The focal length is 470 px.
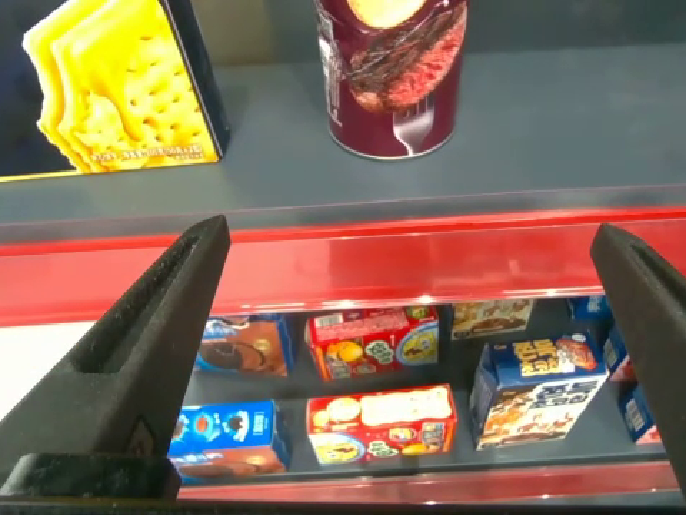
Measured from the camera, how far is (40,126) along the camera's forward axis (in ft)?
0.710

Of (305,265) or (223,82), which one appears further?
(223,82)

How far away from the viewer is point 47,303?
0.739ft

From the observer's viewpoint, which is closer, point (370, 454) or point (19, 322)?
point (19, 322)

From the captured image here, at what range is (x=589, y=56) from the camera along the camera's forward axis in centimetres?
26.6

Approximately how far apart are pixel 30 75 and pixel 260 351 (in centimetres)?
41.1

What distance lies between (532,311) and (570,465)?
0.185 meters

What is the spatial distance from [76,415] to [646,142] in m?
0.254

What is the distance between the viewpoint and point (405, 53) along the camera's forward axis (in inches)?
7.31

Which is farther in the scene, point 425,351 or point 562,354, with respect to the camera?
point 425,351

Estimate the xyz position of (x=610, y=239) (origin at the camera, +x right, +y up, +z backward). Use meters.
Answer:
(0.067, 0.004, -0.112)

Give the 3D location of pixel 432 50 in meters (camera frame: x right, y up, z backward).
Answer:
(0.036, 0.083, -0.188)

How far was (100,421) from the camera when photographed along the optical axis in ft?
0.239

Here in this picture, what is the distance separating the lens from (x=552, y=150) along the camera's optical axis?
8.75 inches

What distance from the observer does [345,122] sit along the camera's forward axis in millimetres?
220

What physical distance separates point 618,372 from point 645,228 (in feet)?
1.323

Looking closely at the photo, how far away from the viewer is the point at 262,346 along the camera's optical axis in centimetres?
55.9

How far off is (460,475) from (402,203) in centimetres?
40.1

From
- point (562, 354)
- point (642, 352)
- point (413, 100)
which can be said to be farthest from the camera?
point (562, 354)

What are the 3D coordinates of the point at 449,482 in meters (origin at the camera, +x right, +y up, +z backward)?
(0.117, -0.246, -0.500)

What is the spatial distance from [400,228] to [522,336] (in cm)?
43.2

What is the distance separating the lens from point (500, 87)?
0.254 m

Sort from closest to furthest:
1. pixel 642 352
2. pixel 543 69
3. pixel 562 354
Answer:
pixel 642 352 < pixel 543 69 < pixel 562 354
